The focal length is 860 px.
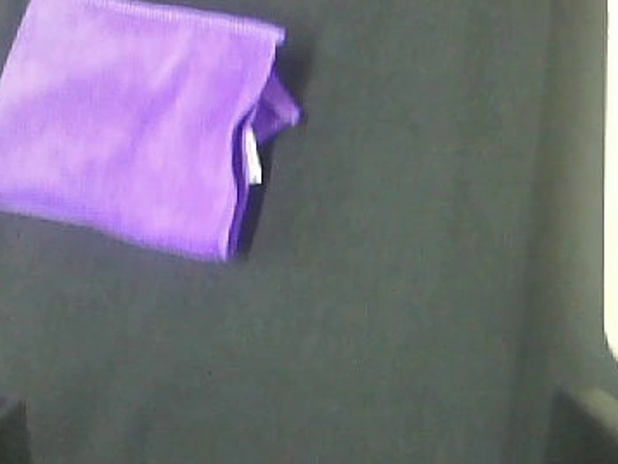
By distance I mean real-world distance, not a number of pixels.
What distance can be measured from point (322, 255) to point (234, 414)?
102 mm

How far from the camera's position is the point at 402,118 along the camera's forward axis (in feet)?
1.680

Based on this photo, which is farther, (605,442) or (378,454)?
(378,454)

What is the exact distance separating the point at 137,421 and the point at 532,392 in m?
0.217

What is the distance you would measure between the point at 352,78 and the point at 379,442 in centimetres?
21.2

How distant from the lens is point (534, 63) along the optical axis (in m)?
0.514

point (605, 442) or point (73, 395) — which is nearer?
point (605, 442)

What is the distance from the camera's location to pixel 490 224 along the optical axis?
19.41 inches

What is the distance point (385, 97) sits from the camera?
0.516 metres

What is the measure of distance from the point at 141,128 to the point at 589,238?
0.262 metres

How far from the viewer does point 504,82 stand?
513 millimetres

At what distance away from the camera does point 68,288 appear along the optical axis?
50.5 cm

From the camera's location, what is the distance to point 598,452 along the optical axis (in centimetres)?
10.3

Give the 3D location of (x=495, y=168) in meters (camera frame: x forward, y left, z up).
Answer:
(0.501, -0.107, 0.036)

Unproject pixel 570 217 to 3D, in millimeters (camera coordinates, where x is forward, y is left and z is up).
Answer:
(490, -146, 8)

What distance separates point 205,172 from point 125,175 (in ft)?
0.153

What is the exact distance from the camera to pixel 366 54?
524mm

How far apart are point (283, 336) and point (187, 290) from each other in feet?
0.204

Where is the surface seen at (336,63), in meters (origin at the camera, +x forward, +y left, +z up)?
(0.524, -0.017, 0.102)

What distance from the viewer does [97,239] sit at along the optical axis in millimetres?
510
